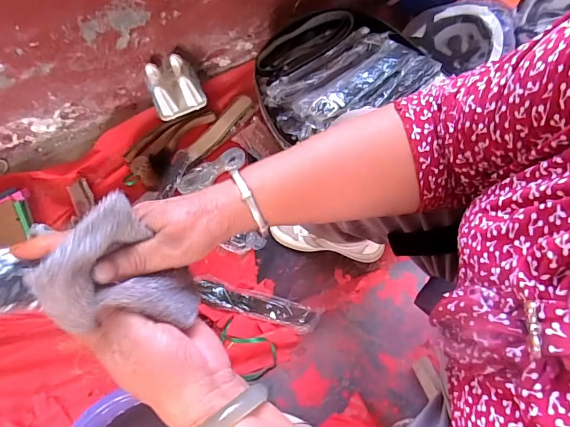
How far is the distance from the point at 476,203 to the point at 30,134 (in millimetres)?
1098

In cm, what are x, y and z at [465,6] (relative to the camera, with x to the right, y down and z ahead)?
(39.1, -44.9, 83.3)

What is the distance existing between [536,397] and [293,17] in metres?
1.044

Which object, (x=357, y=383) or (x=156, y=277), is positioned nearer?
(x=156, y=277)

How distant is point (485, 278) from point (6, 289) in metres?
0.326

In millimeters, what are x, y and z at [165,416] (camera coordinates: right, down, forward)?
(-79, 134, 259)

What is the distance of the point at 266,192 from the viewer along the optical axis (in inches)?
12.24

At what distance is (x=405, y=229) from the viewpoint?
42.4 cm

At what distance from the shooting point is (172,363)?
0.257 meters

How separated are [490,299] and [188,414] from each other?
0.215 m

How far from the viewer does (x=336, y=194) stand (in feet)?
1.059

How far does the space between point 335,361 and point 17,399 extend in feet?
2.145

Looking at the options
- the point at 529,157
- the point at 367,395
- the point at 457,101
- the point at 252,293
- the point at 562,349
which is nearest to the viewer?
the point at 562,349

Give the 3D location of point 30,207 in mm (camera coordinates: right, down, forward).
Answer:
(-627, -14, 981)

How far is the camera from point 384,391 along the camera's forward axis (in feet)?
2.417

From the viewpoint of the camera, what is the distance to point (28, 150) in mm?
1056

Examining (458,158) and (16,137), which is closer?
(458,158)

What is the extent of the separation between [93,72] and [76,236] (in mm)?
851

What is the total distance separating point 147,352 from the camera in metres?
0.254

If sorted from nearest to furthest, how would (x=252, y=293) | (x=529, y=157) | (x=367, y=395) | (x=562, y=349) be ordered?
(x=562, y=349), (x=529, y=157), (x=367, y=395), (x=252, y=293)

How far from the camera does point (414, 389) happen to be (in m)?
0.728

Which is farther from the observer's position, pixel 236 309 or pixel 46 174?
pixel 46 174

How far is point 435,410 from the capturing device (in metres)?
0.411
